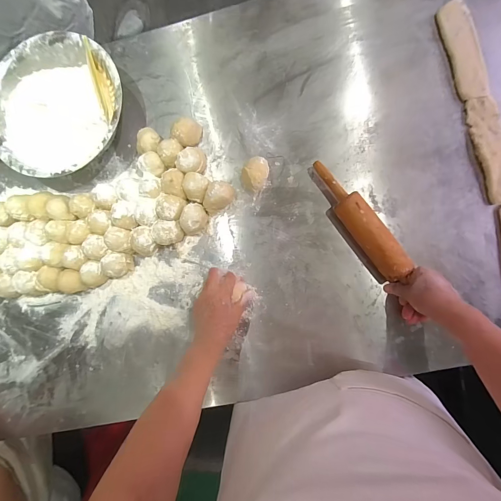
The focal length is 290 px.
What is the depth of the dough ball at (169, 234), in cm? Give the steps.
Endpoints: (151, 232), (183, 232)
Physical size ≈ 6.4 cm
Size in the image = 183 - 151 = 32 px
Distance from the camera = focal length * physical size / size in the image = 290 * 6.4 / 32 = 58.0 cm
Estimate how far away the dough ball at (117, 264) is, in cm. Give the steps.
Endpoints: (100, 265), (134, 265)
Physical size ≈ 6.9 cm
Size in the image = 134 - 100 = 34 px
Distance from the camera = focal length * physical size / size in the image = 290 * 6.9 / 34 = 58.9 cm
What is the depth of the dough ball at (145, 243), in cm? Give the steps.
Endpoints: (143, 225), (143, 257)
Physical size ≈ 6.2 cm
Size in the image = 257 - 225 = 32 px
Distance from the camera = focal length * physical size / size in the image = 290 * 6.2 / 32 = 56.2 cm
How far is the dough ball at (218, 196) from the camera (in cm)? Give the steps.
Endpoints: (215, 180), (215, 214)
Physical size ≈ 6.4 cm
Size in the image = 214 - 180 = 34 px
Distance from the camera = focal length * physical size / size in the image = 290 * 6.4 / 34 = 54.6 cm
